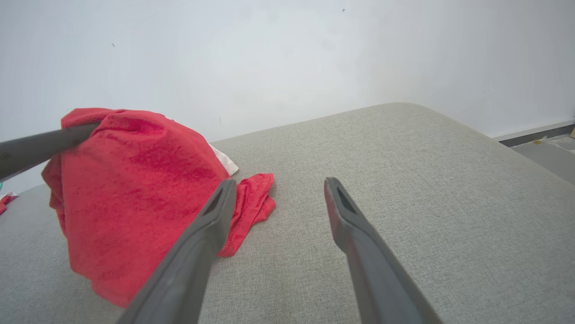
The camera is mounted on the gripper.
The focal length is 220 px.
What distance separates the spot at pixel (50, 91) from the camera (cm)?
55.0
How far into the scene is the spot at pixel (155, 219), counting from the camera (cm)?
20.6
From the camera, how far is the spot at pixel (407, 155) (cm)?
31.5
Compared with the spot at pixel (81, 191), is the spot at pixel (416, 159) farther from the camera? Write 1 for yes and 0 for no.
1
